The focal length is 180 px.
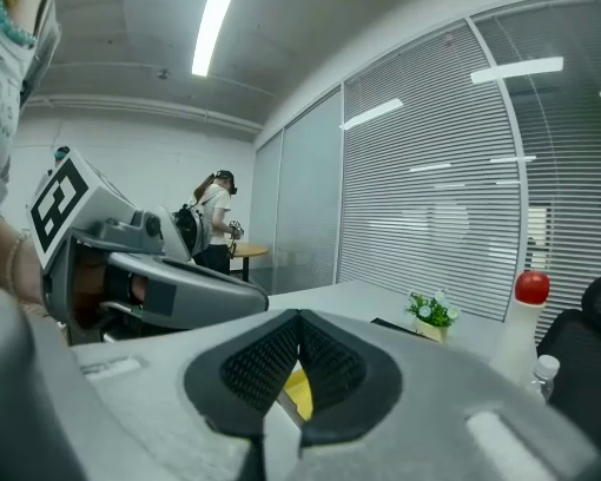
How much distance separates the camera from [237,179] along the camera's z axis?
309.4cm

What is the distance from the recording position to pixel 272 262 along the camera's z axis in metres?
2.404

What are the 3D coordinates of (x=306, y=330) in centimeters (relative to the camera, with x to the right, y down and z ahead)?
(0.4, 5.1, 9.6)

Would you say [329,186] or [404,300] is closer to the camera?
[404,300]

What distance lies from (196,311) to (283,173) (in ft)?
7.462

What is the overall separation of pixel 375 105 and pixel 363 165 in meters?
0.467

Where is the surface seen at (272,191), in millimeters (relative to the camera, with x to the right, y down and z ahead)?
(-393, -687, 2431)

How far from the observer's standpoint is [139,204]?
2355 millimetres

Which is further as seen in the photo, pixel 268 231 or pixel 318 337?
pixel 268 231

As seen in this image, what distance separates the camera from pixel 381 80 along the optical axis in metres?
0.939

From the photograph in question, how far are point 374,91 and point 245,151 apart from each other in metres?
2.722

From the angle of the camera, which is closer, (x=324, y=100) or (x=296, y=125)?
(x=324, y=100)

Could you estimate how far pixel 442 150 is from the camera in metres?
0.710

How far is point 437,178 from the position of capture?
754 millimetres

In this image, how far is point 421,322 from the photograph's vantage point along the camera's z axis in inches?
19.38

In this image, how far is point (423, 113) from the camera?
2.469ft

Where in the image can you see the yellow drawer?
[297, 391]

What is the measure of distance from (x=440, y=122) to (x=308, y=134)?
1337 millimetres
